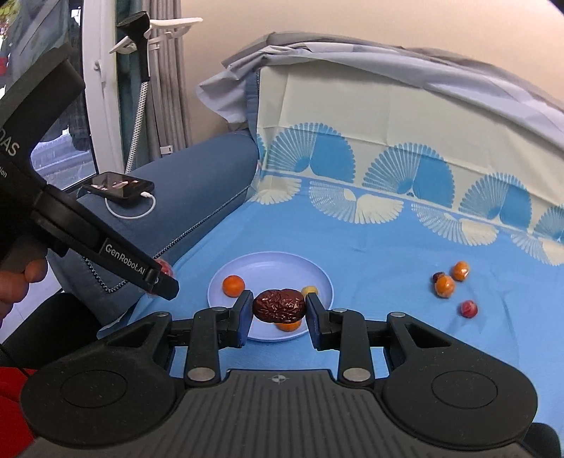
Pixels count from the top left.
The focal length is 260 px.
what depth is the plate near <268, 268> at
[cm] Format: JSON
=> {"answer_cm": 48.3}
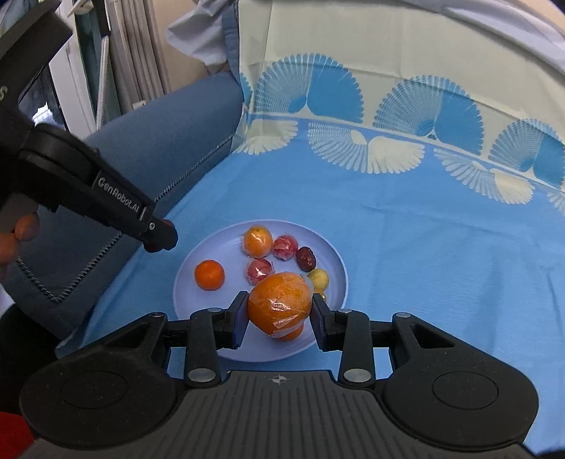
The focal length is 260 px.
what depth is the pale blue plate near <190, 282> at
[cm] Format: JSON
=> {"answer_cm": 31.0}
